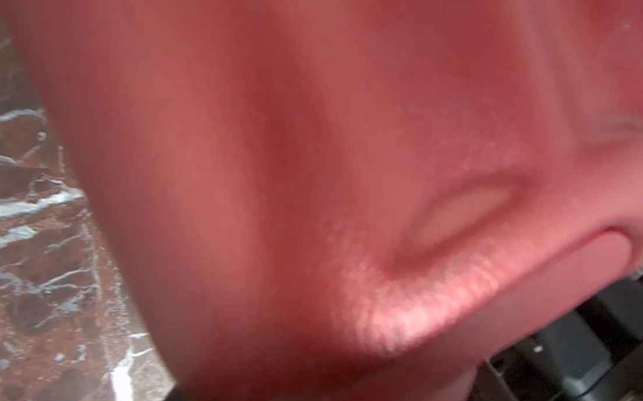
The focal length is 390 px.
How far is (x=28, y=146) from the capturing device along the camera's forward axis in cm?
25.5

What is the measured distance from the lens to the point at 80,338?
0.272 meters

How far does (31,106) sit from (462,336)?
0.948 feet

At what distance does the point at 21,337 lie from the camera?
26.4cm

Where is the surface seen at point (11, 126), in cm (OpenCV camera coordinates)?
(-19.5, -4.5, 25.2)

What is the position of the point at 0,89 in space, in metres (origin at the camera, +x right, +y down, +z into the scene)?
(-0.202, -0.067, 0.248)

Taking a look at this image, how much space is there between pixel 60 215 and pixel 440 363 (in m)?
0.268

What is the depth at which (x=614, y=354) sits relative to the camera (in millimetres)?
169

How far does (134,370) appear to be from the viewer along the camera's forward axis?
0.919ft

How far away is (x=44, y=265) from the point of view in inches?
10.36

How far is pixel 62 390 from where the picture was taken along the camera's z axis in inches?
10.71

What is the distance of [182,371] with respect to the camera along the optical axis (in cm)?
7.3

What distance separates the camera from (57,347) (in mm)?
269

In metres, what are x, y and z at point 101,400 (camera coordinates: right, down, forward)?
(-0.141, 0.117, 0.277)
